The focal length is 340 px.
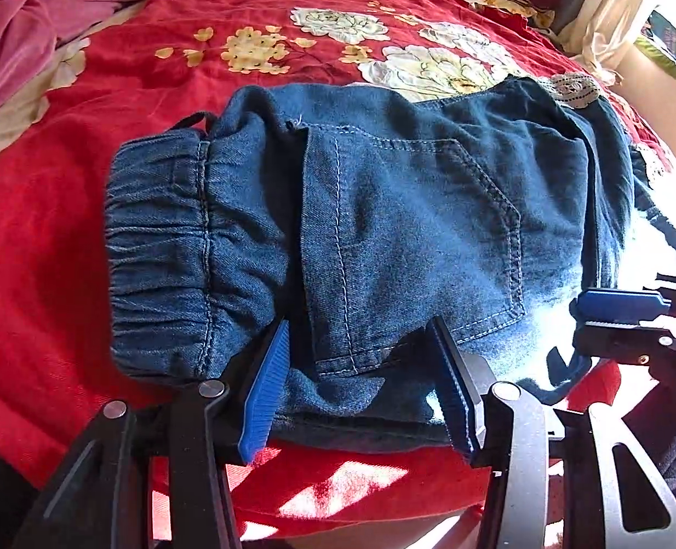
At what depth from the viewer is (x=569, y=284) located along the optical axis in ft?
0.51

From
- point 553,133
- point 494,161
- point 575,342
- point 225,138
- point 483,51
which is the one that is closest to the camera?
point 225,138

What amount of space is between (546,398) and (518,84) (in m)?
0.21

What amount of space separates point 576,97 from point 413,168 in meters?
0.27

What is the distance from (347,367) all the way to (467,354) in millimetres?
39

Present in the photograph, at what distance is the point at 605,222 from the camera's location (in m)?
0.18

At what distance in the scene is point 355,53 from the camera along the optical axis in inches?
10.12

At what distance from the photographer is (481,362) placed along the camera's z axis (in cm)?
9.0

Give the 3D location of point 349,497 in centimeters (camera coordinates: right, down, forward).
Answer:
(0.3, 8.9, 11.2)

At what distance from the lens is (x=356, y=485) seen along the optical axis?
0.11 meters

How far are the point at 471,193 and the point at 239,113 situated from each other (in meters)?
0.11

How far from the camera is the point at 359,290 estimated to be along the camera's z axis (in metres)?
0.11

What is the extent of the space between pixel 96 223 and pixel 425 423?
169 mm

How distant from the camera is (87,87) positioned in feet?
0.63

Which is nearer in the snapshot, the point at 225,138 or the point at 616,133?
the point at 225,138

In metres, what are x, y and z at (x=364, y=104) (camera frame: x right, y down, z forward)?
(0.012, -0.084, 0.153)

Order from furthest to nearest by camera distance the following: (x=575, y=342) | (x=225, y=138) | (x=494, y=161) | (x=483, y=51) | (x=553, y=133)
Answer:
1. (x=483, y=51)
2. (x=553, y=133)
3. (x=494, y=161)
4. (x=575, y=342)
5. (x=225, y=138)

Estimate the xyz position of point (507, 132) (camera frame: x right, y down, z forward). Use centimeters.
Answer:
(10.7, -8.9, 18.1)

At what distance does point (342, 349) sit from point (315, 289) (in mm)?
22

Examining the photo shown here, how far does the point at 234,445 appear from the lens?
0.07 metres

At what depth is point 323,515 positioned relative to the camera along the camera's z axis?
0.11 metres

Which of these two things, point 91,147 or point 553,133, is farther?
point 553,133

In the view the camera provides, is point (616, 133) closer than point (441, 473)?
No
